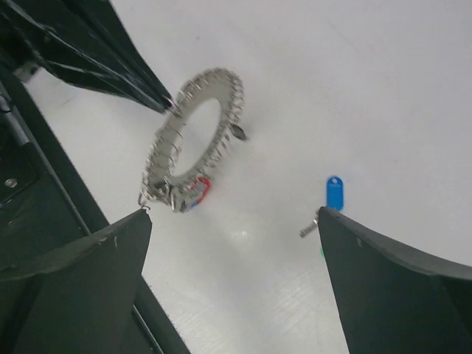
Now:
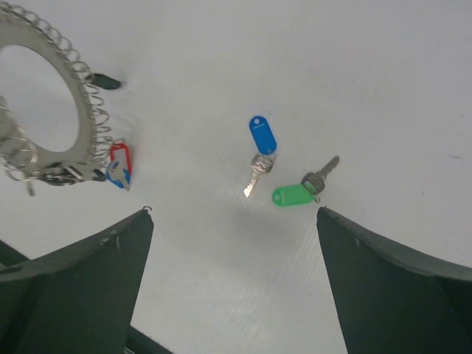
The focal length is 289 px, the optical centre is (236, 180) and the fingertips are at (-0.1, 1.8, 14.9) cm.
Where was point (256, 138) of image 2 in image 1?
[328, 193]
